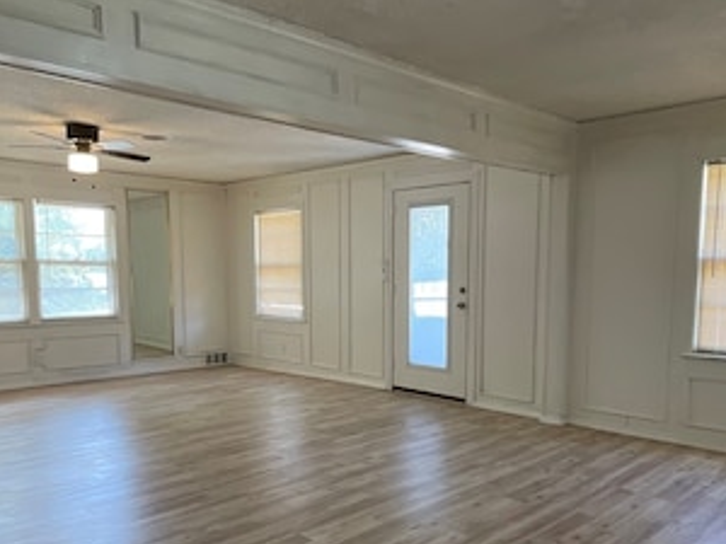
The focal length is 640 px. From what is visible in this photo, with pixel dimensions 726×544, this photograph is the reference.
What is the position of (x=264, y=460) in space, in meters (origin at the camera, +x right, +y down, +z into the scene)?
(-0.67, 1.31, 4.22)

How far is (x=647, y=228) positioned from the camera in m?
4.94

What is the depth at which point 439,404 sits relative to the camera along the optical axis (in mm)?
6045

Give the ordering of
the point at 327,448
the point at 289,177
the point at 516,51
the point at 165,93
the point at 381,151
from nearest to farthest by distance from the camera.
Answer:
the point at 165,93
the point at 516,51
the point at 327,448
the point at 381,151
the point at 289,177

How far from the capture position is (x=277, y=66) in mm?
3168

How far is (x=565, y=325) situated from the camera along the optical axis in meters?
5.33

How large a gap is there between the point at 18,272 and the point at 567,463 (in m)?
5.96

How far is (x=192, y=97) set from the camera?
2.89 meters

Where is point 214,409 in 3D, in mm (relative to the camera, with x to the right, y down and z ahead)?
(-1397, 1315, 5815)

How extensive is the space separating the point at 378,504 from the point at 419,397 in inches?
118

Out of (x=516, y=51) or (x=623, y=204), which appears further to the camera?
(x=623, y=204)

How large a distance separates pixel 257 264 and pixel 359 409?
3.08m

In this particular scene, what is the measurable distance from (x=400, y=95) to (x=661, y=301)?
8.46ft

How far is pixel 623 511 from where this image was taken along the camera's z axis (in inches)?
132

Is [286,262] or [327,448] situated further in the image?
[286,262]

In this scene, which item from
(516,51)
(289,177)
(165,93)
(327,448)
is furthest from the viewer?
(289,177)

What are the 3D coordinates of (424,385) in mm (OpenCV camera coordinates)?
(624, 1202, 6480)

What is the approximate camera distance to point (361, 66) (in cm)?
357

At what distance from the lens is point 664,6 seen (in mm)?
2987

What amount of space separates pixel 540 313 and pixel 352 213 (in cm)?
252

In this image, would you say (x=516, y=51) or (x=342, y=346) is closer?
(x=516, y=51)

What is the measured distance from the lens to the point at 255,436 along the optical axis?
16.0 feet

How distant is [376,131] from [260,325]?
500 centimetres
